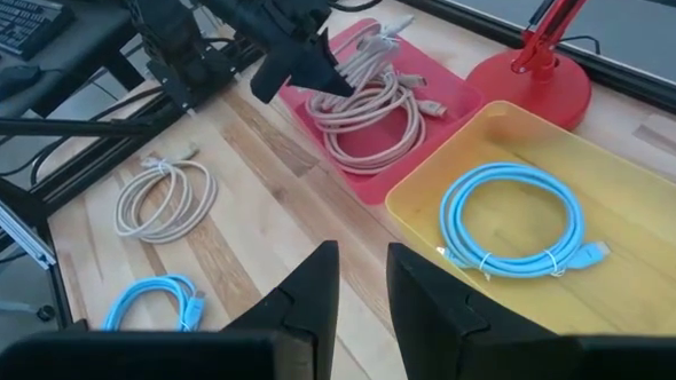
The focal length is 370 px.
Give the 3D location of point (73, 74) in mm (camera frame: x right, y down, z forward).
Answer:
(-572, -249, 786)

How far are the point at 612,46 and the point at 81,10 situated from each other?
1.968 m

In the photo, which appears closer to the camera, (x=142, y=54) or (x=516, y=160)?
(x=516, y=160)

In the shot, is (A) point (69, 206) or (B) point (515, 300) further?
(A) point (69, 206)

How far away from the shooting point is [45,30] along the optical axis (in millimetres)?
833

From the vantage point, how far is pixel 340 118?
476 mm

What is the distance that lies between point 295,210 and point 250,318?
0.440 metres

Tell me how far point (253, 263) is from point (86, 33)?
0.733 meters

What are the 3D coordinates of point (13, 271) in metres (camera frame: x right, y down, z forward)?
(-1.632, 0.411, 1.805)

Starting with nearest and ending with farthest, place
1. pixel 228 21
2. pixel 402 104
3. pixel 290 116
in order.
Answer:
pixel 228 21 < pixel 402 104 < pixel 290 116

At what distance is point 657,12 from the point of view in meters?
1.669

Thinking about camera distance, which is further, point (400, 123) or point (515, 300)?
point (400, 123)

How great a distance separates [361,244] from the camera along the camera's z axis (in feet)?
1.470

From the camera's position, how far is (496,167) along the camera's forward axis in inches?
16.67

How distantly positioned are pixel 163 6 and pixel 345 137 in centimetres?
34.4

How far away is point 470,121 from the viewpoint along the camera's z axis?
0.417 metres

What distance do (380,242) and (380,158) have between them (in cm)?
10.8

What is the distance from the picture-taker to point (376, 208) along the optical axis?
1.538 feet

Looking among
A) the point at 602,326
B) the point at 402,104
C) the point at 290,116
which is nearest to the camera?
the point at 602,326

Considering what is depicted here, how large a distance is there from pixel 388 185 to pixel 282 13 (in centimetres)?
23.1

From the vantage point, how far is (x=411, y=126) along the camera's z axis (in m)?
0.493

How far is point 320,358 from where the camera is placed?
6.4 cm

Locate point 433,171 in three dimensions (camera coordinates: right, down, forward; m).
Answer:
(0.107, -0.021, 0.421)
